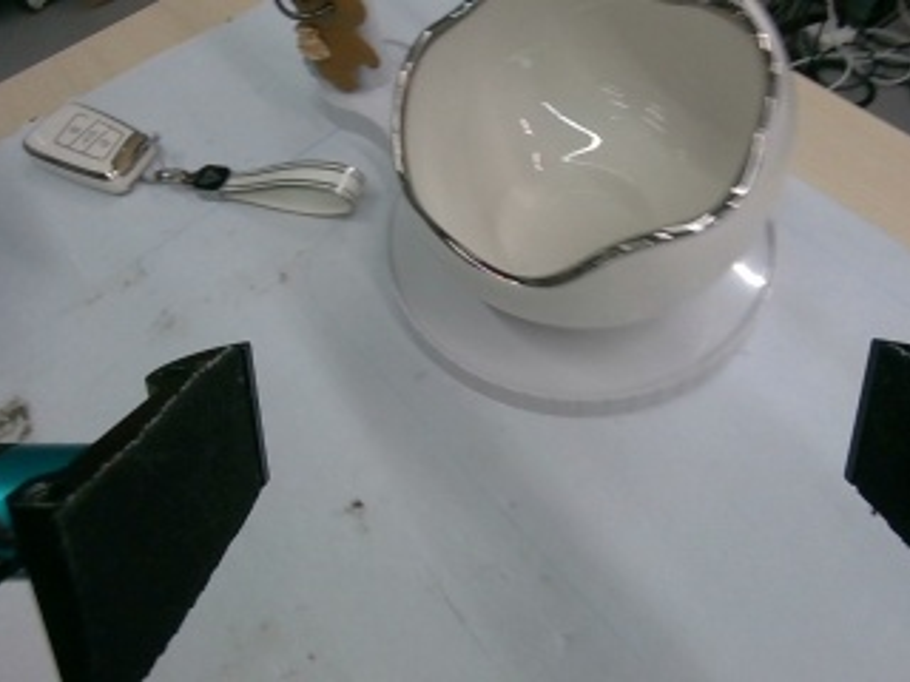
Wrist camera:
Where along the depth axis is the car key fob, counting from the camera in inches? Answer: 12.4 inches
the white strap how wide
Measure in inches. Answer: 0.9 inches
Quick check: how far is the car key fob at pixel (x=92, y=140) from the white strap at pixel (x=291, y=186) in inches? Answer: 4.7 inches
